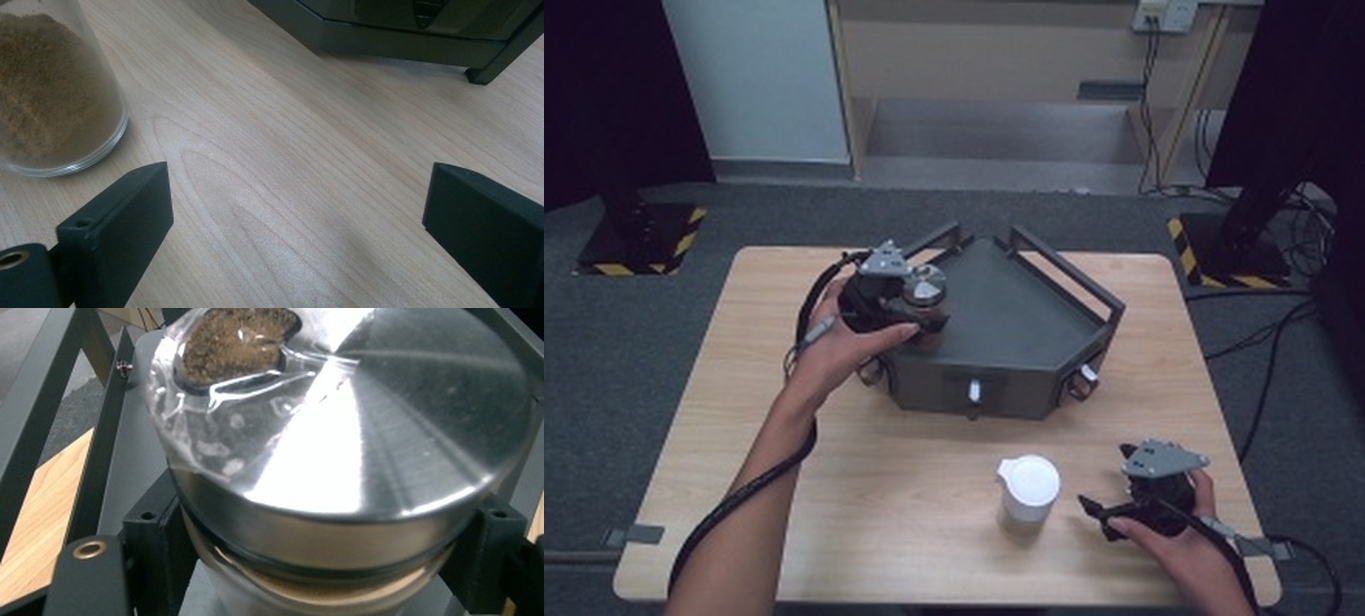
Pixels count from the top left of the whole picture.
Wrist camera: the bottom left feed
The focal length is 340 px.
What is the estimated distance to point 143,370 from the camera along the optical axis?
242 mm

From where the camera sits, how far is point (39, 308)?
1.765 m

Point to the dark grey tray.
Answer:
(29, 421)

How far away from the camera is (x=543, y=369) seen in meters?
0.224

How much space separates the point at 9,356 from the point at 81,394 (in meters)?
0.532

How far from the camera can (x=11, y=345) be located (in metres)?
1.578

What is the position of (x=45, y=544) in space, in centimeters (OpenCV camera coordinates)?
(-21.0, 7.6, 31.0)

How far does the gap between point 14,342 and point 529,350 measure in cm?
201.7

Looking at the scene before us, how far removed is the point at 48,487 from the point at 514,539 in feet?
1.332

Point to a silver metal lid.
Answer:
[410, 421]

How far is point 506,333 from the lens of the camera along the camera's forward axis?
0.258 m

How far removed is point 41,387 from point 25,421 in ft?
0.071

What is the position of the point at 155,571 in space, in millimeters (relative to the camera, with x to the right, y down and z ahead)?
(-25, 23, 72)

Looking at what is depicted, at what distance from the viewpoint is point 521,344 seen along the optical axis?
244mm

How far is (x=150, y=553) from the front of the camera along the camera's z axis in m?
0.071

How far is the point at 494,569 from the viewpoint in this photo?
0.072 m
